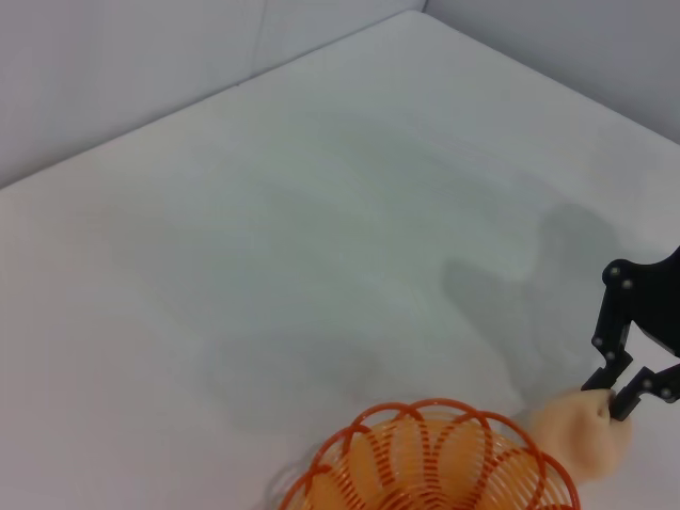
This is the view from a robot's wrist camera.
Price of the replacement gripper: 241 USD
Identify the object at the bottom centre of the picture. It is an orange-red basket with a looped, openwork rim.
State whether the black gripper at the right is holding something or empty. The gripper is holding a soft-looking, pale orange item between its fingers.
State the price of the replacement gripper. The replacement gripper costs 241 USD.
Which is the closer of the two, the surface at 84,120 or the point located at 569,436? point located at 569,436
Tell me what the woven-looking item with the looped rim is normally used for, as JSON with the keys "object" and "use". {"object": "basket", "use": "holding or serving items such as bread or fruit"}
